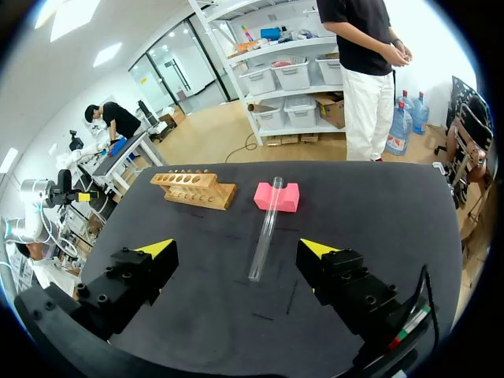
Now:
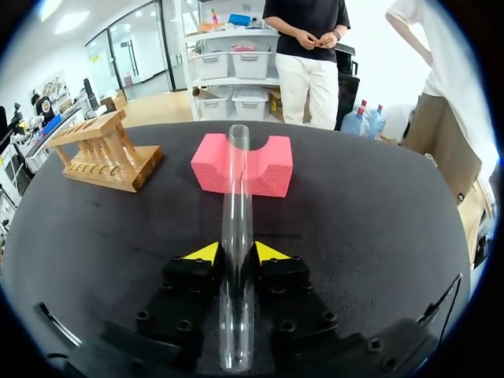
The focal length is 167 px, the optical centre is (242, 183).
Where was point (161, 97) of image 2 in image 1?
[218, 108]
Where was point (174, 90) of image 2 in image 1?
[229, 100]
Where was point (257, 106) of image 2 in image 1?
[307, 114]
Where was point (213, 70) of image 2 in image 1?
[261, 86]
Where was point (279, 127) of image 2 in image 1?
[304, 165]
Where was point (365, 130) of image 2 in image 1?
[407, 124]
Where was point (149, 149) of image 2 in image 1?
[229, 186]
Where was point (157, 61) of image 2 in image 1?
[204, 73]
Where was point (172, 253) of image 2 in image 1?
[245, 237]
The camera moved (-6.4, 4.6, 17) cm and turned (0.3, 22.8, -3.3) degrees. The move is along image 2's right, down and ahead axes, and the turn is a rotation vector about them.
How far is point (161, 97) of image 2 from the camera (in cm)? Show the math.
In image 1: (218, 108)
Lens distortion: too large to triangulate
Estimated depth ≈ 269.3 cm
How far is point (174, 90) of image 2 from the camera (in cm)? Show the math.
In image 1: (229, 100)
Lens distortion: too large to triangulate
Estimated depth ≈ 287.2 cm
